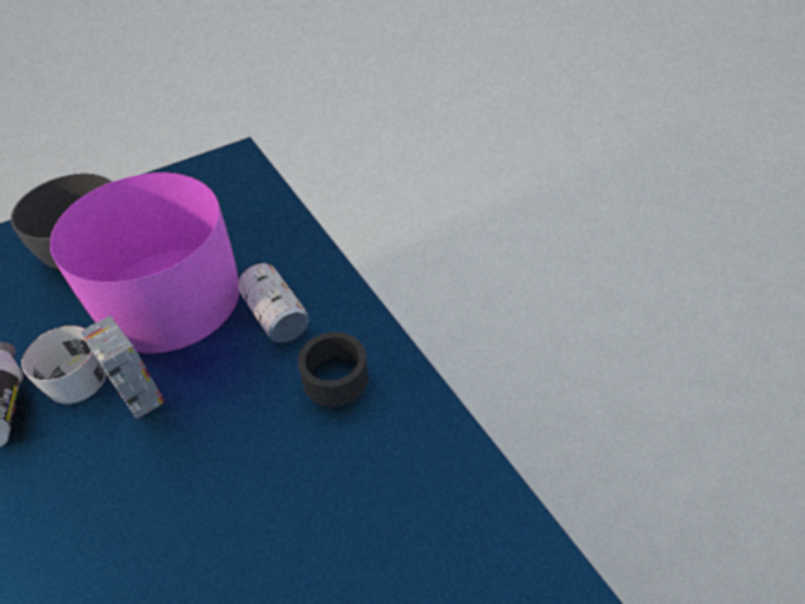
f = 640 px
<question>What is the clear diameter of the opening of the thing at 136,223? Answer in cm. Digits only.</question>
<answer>23.7</answer>
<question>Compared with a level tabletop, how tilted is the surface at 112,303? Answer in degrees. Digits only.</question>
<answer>89</answer>
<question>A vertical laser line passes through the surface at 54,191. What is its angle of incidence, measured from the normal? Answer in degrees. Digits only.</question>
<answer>87</answer>
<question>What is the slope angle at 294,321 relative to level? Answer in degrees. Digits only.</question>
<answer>90</answer>
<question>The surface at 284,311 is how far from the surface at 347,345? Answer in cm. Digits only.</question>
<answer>10.5</answer>
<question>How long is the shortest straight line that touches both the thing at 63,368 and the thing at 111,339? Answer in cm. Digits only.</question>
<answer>1.8</answer>
